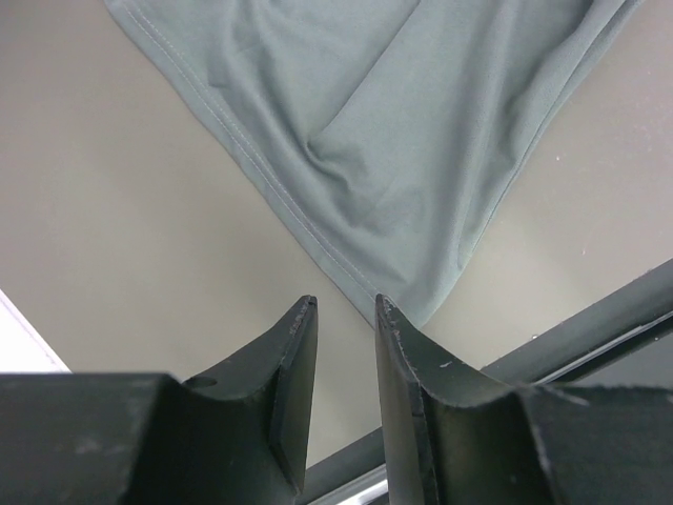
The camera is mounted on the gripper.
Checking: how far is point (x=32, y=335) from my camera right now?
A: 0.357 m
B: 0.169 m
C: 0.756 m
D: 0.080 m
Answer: A
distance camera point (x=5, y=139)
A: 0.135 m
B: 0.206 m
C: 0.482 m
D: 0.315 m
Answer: D
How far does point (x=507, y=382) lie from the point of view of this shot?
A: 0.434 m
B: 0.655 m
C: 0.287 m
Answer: C
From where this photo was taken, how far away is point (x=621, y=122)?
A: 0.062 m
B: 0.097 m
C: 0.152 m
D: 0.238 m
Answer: D
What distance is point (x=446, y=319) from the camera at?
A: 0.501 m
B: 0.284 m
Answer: B
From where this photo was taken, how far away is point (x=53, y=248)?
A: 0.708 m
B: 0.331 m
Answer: B
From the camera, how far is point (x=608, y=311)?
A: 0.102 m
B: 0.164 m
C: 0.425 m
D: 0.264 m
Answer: D
